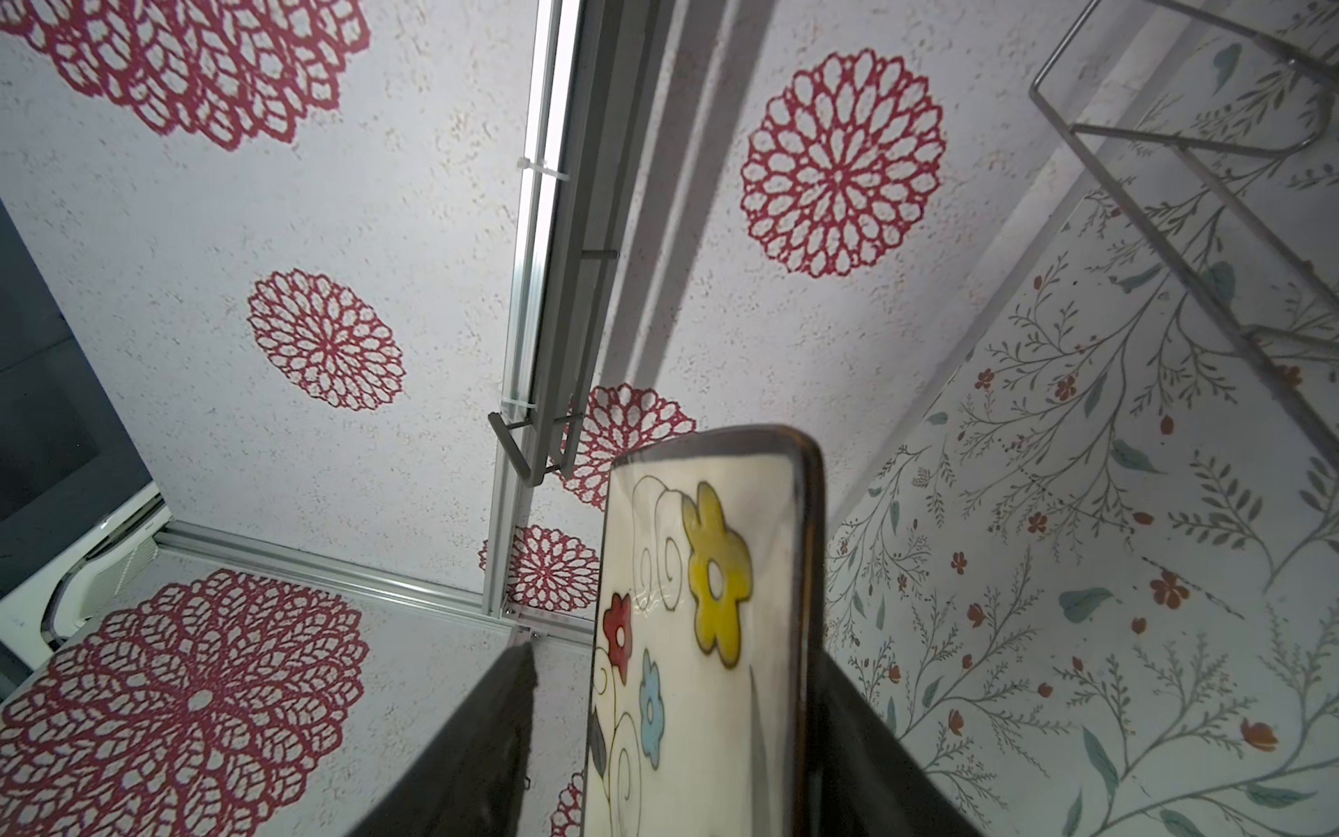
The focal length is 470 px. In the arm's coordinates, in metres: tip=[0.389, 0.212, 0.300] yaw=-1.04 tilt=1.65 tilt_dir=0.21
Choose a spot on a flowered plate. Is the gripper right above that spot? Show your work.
Flowered plate: at (708, 620)
Spot straight below the gripper: (761, 700)
Error right in the picture ≈ -0.006 m
Error up in the picture ≈ 0.035 m
Picture right, in the arm's axes = (cos(yaw), sin(yaw)) = (cos(-1.04), sin(-1.04)) = (0.506, -0.862)
Picture up, in the arm's axes = (-sin(yaw), cos(yaw)) = (0.862, 0.506)
Move = error right × picture right + error up × picture up = -0.006 × (0.506, -0.862) + 0.035 × (0.862, 0.506) = (0.027, 0.023) m
New position = tip + move = (0.389, 0.212) + (0.027, 0.023) = (0.416, 0.235) m
Length of the move = √(0.027² + 0.023²) = 0.035 m
Lined up (within 0.02 m)? 0.035 ≥ 0.02, so no
